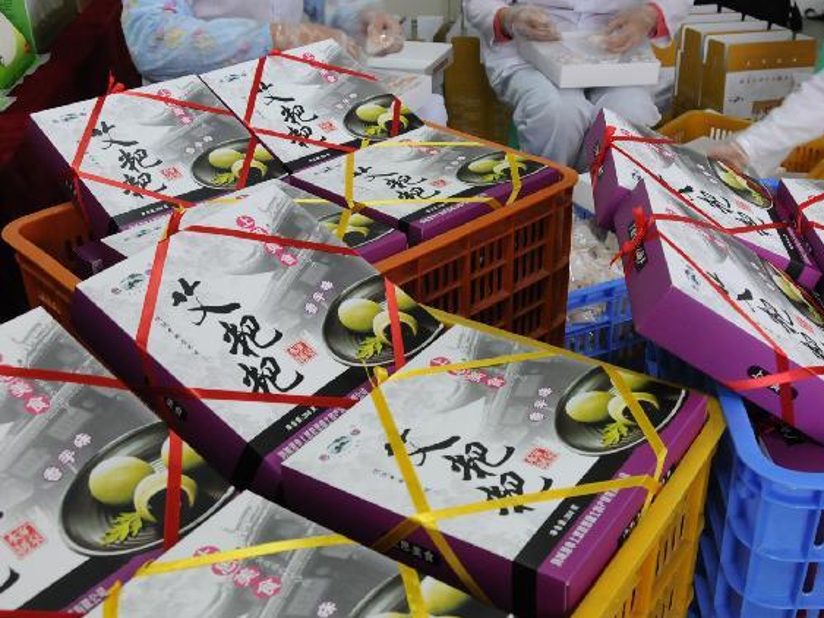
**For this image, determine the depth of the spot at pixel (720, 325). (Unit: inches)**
42.2 inches.

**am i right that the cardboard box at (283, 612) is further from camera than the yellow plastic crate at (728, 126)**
No.

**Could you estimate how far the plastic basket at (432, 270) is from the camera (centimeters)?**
127.0 centimeters.

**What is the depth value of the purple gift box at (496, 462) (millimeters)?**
972 millimeters.

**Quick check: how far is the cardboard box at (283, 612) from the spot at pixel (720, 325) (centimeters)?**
47.7 centimeters.

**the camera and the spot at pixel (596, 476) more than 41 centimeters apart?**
Yes.

